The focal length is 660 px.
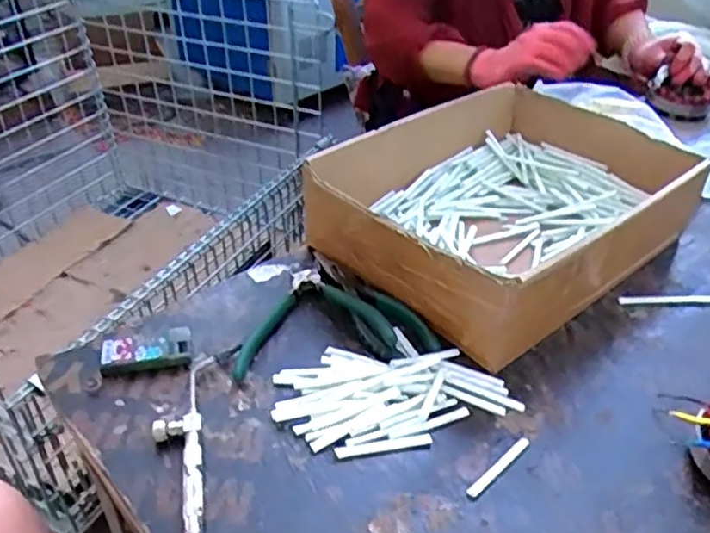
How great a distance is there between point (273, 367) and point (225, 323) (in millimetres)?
65

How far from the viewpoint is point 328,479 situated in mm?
427

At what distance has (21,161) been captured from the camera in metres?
1.494

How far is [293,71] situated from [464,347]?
87.7 cm

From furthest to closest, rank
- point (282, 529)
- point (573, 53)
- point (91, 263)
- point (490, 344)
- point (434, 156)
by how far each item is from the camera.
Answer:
point (91, 263) → point (573, 53) → point (434, 156) → point (490, 344) → point (282, 529)

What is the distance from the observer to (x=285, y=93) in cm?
130.9

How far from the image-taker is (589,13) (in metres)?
1.100

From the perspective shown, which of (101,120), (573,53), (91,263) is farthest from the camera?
(101,120)

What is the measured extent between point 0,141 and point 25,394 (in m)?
0.865

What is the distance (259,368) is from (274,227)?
0.699m

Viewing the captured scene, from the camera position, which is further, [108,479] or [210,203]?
[210,203]

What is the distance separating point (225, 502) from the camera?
409 millimetres

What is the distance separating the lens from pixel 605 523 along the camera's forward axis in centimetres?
40.5

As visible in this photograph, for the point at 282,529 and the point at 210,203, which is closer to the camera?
the point at 282,529

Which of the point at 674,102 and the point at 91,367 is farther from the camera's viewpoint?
the point at 674,102

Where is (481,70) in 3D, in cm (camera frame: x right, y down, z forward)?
(17.3, -26.8, 90.1)

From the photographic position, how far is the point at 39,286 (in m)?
1.313

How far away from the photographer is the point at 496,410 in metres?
0.473

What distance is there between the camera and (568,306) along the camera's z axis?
537 millimetres

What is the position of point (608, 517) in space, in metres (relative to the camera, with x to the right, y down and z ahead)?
(0.159, 0.158, 0.408)

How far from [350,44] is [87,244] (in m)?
0.693

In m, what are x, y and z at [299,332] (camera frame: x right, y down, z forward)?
(-0.046, 0.054, 0.536)

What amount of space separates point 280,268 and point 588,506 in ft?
1.064
